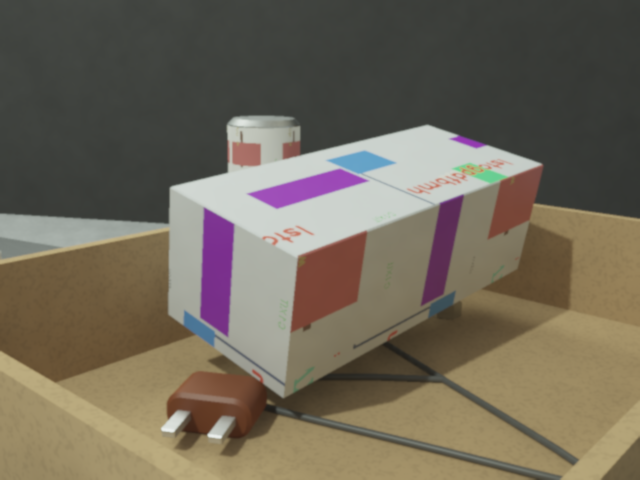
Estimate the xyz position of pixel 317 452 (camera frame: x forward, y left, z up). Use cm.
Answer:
(32.2, 0.1, -9.6)

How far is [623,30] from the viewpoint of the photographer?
78.2cm

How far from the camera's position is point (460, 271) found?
0.426m

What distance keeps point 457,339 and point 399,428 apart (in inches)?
4.97

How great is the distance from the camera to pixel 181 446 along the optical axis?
32.6cm

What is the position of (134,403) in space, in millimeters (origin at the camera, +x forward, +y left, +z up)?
(366, 95, -84)

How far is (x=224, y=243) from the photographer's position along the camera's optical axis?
34.0 centimetres

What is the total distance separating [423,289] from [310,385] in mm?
82

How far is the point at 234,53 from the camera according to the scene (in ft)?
2.873

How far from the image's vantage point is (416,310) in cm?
40.4

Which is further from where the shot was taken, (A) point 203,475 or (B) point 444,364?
(B) point 444,364

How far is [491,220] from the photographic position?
43.1 centimetres

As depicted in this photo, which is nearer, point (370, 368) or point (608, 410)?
point (608, 410)

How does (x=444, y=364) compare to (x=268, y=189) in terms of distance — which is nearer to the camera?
(x=268, y=189)

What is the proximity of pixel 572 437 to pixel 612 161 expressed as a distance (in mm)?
555

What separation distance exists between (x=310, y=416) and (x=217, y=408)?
0.047 m

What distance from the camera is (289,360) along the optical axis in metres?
0.331
